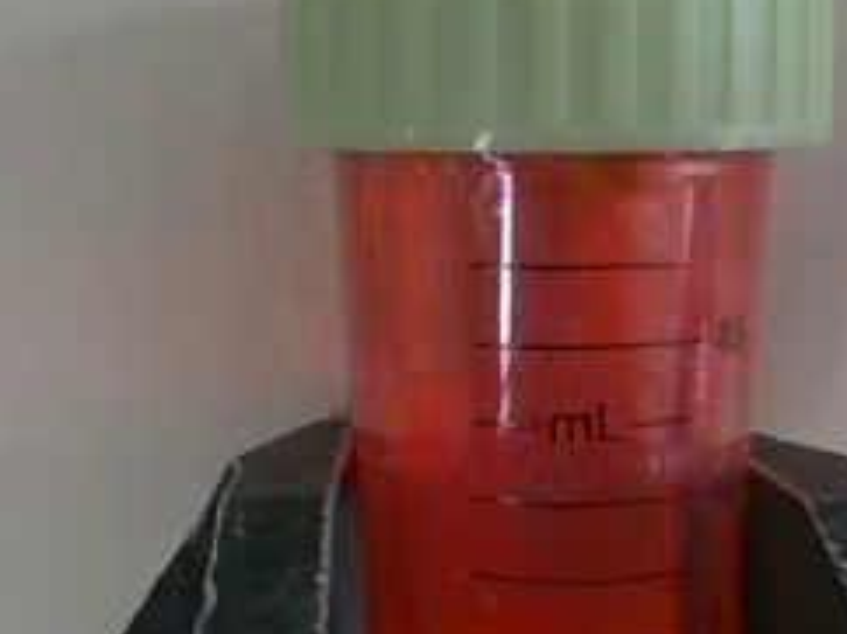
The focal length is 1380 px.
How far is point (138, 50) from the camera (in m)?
0.108
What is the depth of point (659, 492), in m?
0.082
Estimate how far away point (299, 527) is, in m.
0.081
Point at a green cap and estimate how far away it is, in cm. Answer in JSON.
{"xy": [523, 36], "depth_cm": 7.7}
